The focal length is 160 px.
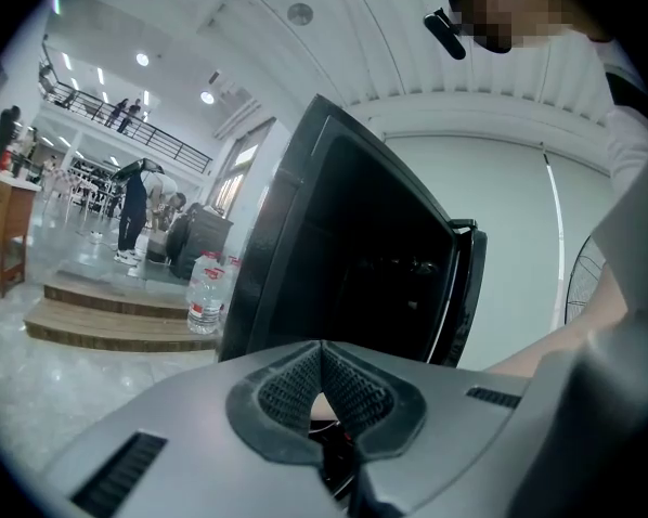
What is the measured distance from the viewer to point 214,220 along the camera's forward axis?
1920 millimetres

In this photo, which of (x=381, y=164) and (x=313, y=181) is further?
(x=381, y=164)

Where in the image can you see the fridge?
[354,247]

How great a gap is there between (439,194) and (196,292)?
7.879 feet

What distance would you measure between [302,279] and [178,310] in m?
1.460

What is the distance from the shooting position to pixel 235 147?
5.163m

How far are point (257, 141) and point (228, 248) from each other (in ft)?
12.360

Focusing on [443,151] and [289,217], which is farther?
[443,151]

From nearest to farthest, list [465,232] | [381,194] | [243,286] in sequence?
1. [243,286]
2. [381,194]
3. [465,232]

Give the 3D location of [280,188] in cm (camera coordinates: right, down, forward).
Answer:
(-3.7, -6.0, 12.9)

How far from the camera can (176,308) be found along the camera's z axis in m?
1.128

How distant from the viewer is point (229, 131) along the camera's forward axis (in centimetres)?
485.6

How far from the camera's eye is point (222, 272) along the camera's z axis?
133.2 centimetres

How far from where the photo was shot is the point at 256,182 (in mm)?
2706

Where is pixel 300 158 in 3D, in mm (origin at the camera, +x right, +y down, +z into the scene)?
(-21, -92, 136)

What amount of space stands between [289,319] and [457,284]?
447 millimetres

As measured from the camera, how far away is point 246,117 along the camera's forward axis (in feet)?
13.549

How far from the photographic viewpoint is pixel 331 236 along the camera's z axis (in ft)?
1.690
